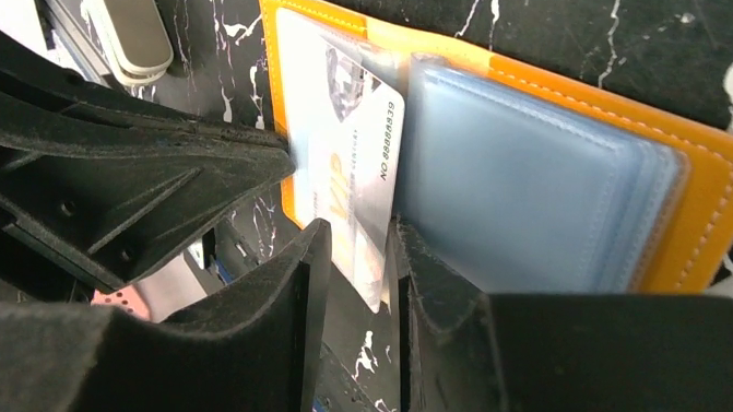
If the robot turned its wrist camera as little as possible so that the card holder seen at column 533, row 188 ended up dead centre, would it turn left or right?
right
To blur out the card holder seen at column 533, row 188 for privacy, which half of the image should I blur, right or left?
right
